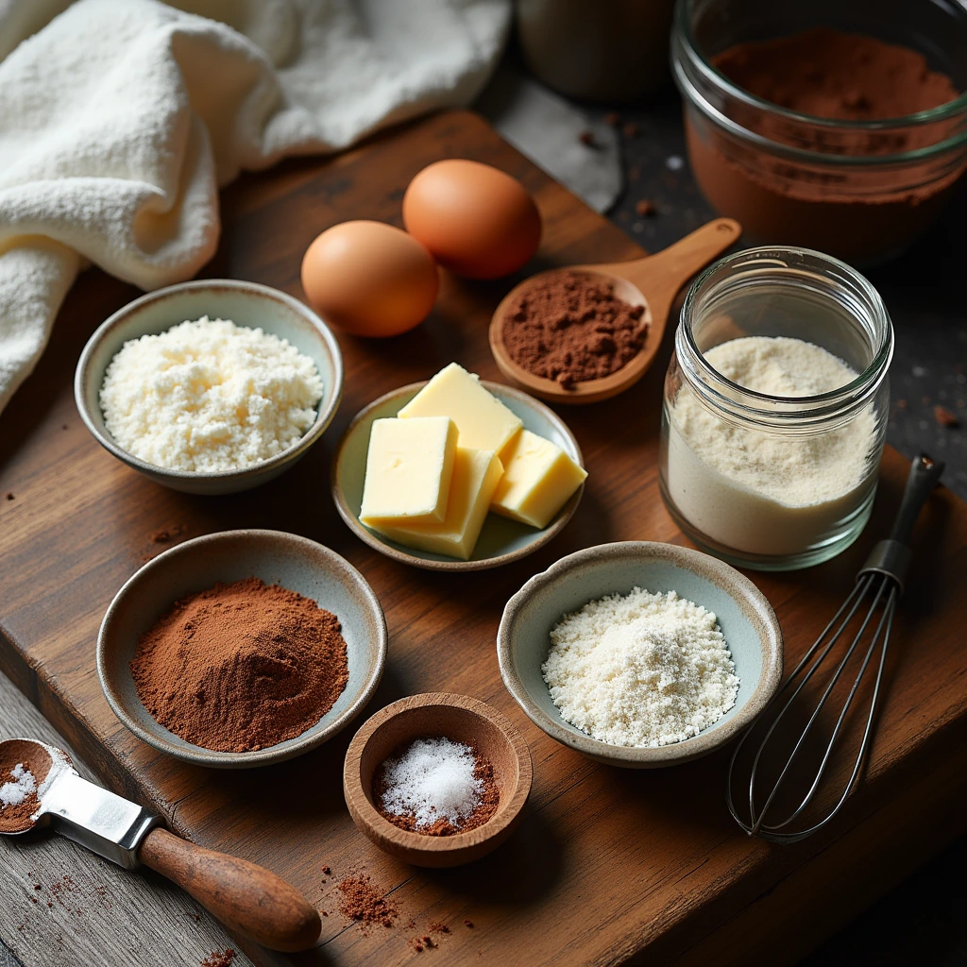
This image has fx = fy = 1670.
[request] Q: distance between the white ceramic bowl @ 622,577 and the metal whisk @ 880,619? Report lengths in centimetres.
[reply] about 10.8 centimetres
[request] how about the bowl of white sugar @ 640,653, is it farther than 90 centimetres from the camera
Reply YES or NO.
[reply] NO
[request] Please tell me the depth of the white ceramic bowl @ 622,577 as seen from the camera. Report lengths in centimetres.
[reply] about 65.5 centimetres
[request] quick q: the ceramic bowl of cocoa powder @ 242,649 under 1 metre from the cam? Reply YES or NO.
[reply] YES
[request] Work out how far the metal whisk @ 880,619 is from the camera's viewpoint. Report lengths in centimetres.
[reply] about 67.2 centimetres
